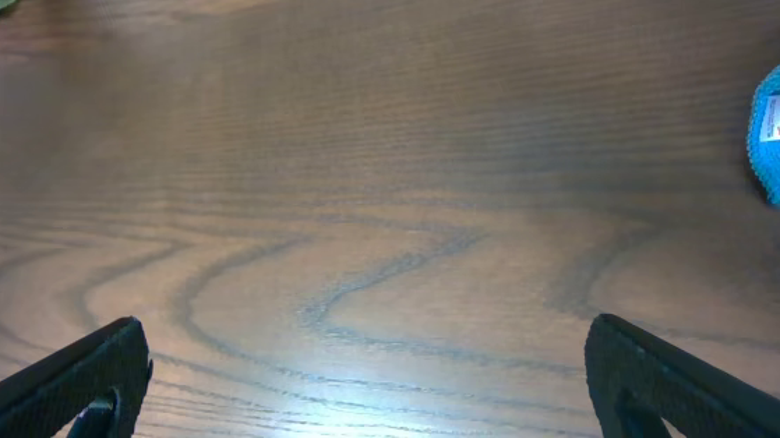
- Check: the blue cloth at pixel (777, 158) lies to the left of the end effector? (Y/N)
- N
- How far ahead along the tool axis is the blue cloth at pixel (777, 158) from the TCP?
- 12.0 centimeters along the approach axis.
